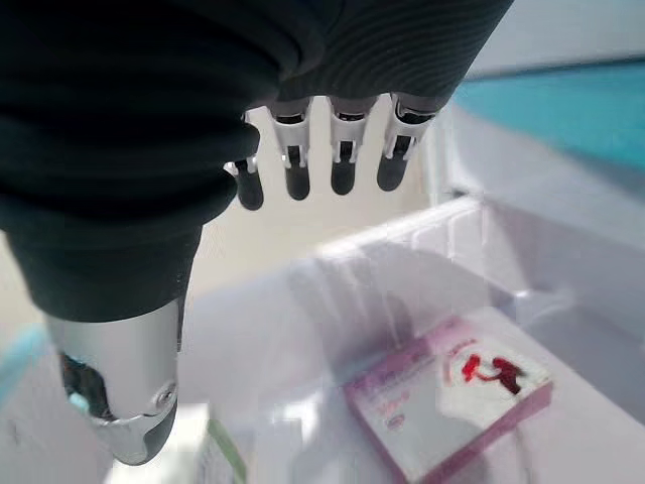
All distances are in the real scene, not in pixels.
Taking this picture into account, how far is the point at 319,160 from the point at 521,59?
34.2cm

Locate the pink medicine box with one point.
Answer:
[453,395]

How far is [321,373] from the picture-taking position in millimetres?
268

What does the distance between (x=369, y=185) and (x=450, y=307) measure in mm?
293

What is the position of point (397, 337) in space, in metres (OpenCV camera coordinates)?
(0.073, 0.084, 0.284)

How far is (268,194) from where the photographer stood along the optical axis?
48.9cm

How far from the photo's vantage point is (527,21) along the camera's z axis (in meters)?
0.157

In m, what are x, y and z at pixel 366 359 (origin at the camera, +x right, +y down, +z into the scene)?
(0.043, 0.102, 0.277)

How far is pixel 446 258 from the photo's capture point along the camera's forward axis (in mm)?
276

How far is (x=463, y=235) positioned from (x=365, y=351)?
0.437ft

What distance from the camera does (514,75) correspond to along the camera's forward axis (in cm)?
17.5

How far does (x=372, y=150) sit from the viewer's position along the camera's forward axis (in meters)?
0.509

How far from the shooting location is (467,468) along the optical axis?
0.618 feet

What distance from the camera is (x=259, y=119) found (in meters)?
0.442

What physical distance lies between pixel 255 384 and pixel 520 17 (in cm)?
30.1
